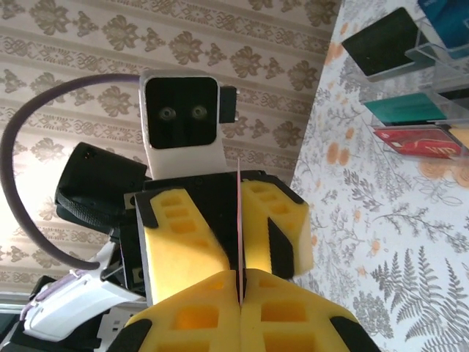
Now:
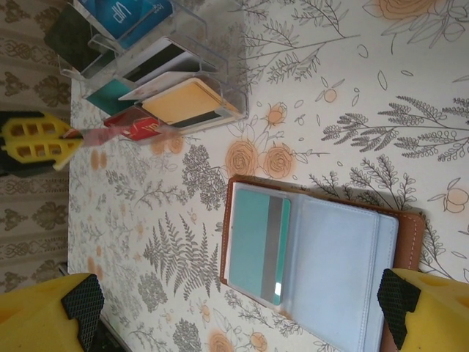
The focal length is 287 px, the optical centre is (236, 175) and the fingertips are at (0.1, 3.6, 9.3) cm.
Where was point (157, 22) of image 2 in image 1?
out of view
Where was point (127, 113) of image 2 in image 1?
[419, 130]
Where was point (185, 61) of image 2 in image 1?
out of view
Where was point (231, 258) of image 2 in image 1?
out of view
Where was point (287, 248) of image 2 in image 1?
out of view
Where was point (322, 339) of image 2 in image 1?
out of view
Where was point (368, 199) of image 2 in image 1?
out of view
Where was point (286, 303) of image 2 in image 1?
out of view
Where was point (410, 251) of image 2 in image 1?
out of view
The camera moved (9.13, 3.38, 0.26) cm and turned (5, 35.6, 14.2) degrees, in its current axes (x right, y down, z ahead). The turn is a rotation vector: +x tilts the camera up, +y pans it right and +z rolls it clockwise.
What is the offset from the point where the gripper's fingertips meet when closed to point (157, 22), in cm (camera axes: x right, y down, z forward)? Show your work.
In image 1: out of view, so can't triangulate
Estimated depth ~ 22.7 cm
Right of the camera ~ -6.3 cm
Down from the camera ~ -12.3 cm
Offset = (right, down, depth) - fingertips = (-6.3, -12.3, 22.7) - (0.1, 3.6, 9.3) = (-6.4, -15.9, 13.4) cm
Between the fingers? no
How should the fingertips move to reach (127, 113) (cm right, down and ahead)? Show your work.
In image 1: (419, 130)
Lens distortion: small
With the camera's turn undone = (419, 130) rotated by (-5, -35.6, -14.2) degrees = (211, 144)
Disparity in x = 211 - 127 = 84 px
Pixels from centre = 211 - 236 = -25 px
Depth = (focal length * move right - pixels from centre * move ahead) / disparity = (287 * 9.13 - (-25) * 0.26) / 84 = (2620.31 - (-6.5)) / 84 = 2626.81 / 84 = 31.3 cm
Right of the camera ~ -12.0 cm
Down from the camera ~ -6.9 cm
Offset = (right, down, depth) - fingertips = (-12.0, -6.9, 31.3) - (0.1, 3.6, 9.3) = (-12.1, -10.5, 22.0) cm
Between the fingers? no
